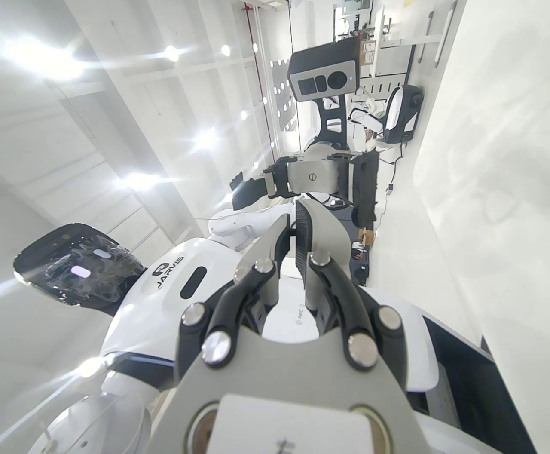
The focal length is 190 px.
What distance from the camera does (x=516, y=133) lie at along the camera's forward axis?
227 mm

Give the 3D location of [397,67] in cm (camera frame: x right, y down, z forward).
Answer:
(152.9, -209.4, 277.6)

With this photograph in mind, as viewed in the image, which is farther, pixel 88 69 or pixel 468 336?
pixel 88 69

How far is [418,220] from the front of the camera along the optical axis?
2159 millimetres

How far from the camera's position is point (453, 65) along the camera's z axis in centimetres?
38.2

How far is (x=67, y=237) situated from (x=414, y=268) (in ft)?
8.697

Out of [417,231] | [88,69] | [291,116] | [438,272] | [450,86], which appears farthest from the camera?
[291,116]

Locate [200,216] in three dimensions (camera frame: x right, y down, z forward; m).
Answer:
(-2.274, 0.093, 4.759)

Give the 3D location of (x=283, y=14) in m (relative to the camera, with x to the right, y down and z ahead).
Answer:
(-0.225, -5.354, 5.200)

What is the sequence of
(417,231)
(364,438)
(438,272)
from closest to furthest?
(364,438) < (438,272) < (417,231)

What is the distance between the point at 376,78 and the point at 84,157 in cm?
456.3

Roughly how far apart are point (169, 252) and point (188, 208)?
4503 millimetres

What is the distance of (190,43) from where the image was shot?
398.3 cm

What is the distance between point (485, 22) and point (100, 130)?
446.3 centimetres

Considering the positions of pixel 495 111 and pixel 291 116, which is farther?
pixel 291 116

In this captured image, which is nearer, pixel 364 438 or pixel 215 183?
pixel 364 438

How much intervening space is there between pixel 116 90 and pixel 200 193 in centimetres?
227.1

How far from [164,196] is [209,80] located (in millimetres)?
2835

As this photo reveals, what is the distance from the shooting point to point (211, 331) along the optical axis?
0.200ft

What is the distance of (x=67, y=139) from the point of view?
8.796ft

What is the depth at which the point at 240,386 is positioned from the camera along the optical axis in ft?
0.168

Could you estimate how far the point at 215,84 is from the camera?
4532 mm

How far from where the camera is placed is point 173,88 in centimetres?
379.0
